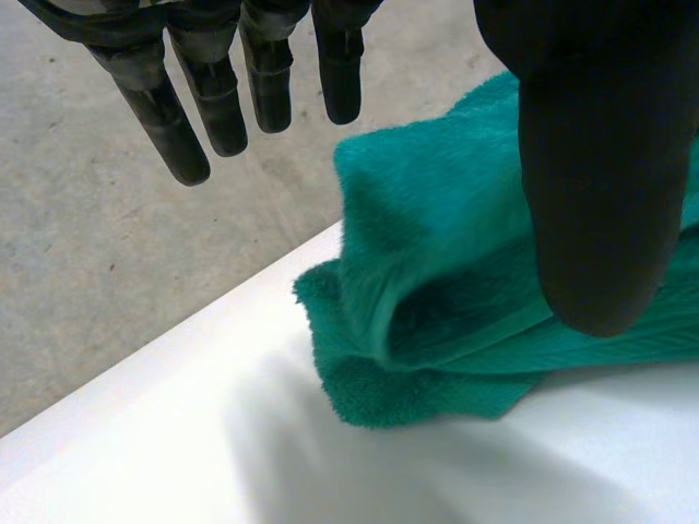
Can you tell me which is farther away, the spot at pixel 90,165 or the spot at pixel 265,145?
Answer:
spot at pixel 265,145
From where the camera sits, does the spot at pixel 111,110 lie nearer than the spot at pixel 307,86? Return a boolean.
Answer:
true
Does the spot at pixel 250,235 fall at a range of less than 90 cm from the camera? Return a boolean.
Answer:
true
